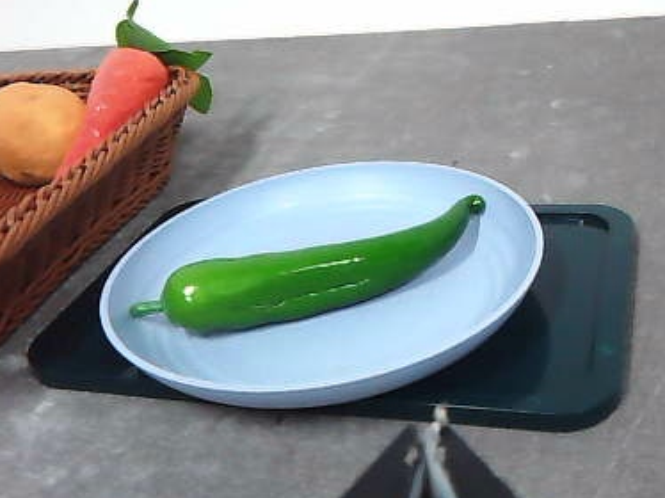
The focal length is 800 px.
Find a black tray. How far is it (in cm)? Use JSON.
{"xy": [552, 369], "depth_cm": 32.4}
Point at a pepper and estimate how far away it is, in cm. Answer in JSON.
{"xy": [212, 294], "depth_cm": 34.4}
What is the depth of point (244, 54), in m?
0.75
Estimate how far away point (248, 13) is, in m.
0.77
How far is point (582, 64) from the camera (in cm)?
62.3
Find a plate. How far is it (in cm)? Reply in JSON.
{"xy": [370, 347], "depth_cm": 34.4}
